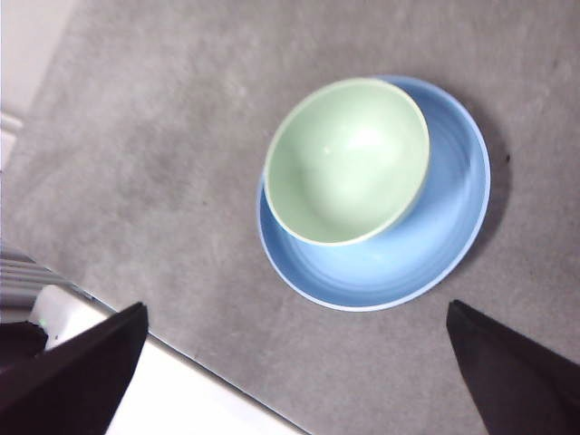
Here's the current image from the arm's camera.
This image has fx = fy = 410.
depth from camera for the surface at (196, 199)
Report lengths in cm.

46 cm.

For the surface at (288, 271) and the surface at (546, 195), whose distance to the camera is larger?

The surface at (288, 271).

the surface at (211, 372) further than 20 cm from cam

Yep.

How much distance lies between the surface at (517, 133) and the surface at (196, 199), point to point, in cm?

32 cm.

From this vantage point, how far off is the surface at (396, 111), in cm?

33 cm.

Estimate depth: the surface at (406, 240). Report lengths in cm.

33 cm.

